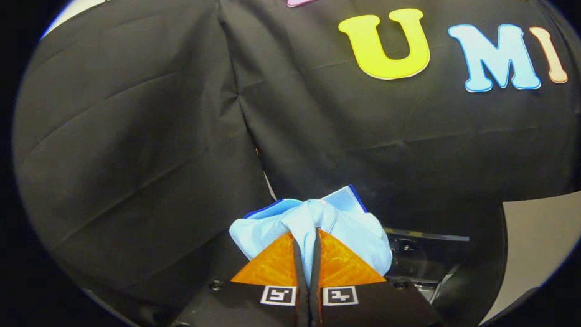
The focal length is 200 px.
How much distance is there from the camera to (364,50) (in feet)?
1.97

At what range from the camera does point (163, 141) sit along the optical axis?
0.60m

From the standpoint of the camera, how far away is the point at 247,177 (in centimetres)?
80.4

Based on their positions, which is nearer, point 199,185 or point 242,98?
point 199,185

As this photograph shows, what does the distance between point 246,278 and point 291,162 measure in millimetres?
758

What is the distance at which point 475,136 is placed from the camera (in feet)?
1.70

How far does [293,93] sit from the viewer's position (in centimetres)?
73.7

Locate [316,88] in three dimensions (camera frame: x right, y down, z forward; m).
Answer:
(0.092, -0.326, 0.718)

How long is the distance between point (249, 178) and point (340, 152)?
38.4 cm

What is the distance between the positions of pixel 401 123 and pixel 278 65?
53.5 centimetres

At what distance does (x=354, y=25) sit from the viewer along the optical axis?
0.56 m

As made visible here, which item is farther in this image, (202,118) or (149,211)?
(202,118)

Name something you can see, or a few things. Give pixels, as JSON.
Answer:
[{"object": "bunched light-blue garment", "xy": [319, 224]}]

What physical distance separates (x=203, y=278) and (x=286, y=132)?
81.2 cm

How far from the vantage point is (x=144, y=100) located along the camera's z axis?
1.749 feet

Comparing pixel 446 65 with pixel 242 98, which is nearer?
pixel 446 65

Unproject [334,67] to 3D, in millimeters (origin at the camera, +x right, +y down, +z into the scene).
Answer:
(157, -407, 665)

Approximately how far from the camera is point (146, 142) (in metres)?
0.55
